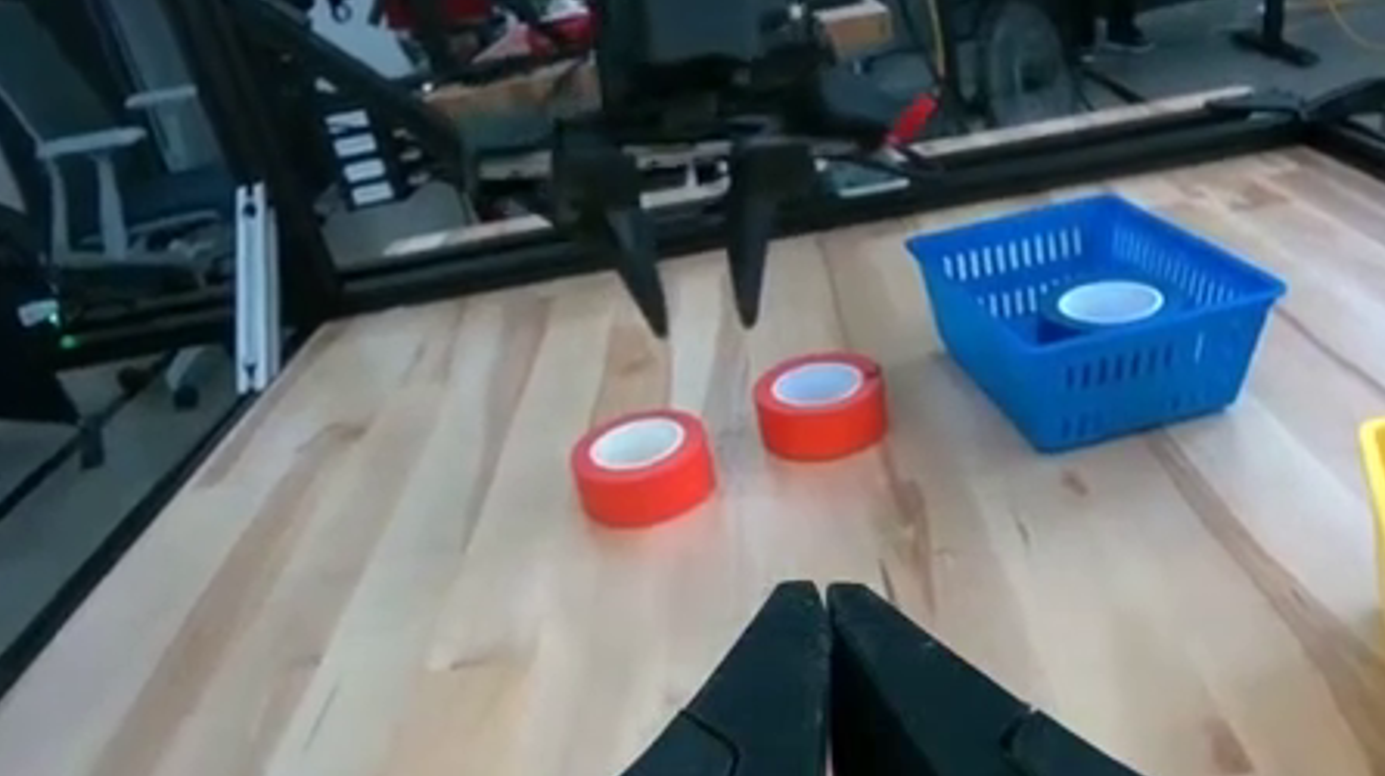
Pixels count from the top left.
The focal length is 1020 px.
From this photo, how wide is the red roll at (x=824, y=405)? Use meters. 0.06 m
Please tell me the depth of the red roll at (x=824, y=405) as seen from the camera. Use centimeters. 45 cm
